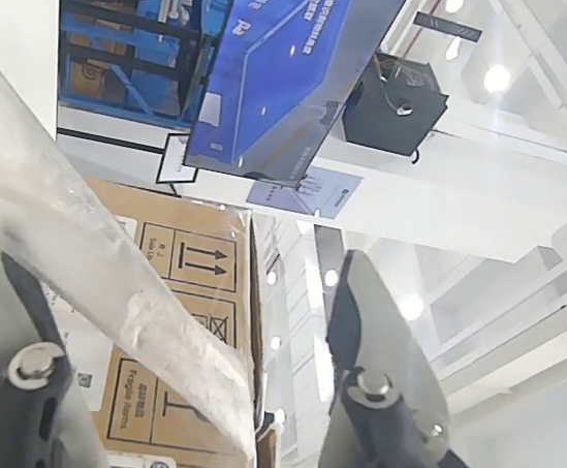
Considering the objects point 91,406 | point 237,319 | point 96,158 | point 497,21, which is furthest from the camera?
point 497,21

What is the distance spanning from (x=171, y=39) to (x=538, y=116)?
326.0 cm

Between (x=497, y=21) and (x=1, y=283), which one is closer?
(x=1, y=283)

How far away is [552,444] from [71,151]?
15.645ft

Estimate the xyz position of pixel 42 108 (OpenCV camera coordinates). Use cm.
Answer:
(-22.8, -12.0, 45.0)

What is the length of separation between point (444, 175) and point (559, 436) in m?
2.47

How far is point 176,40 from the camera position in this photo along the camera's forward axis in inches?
113.96

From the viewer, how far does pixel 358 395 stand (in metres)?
0.09

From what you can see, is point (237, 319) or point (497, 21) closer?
point (237, 319)

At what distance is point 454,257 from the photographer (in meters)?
5.00

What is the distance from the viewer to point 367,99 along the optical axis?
3.92m

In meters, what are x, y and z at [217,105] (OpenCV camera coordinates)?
(-0.388, -0.748, 2.913)

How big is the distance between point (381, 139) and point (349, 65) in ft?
4.95

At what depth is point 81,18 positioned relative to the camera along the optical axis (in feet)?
9.40

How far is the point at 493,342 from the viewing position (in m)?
4.62

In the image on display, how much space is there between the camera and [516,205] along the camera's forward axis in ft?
14.43

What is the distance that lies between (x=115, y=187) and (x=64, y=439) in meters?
0.18

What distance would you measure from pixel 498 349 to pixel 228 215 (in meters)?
4.74

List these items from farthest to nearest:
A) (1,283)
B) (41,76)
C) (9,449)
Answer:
(41,76)
(1,283)
(9,449)

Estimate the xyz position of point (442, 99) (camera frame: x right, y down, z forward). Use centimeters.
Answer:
(120.4, -102.0, 398.8)

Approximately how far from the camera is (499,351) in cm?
446.3

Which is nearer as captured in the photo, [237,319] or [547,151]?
[237,319]

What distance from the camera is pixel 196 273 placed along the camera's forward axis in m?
0.23
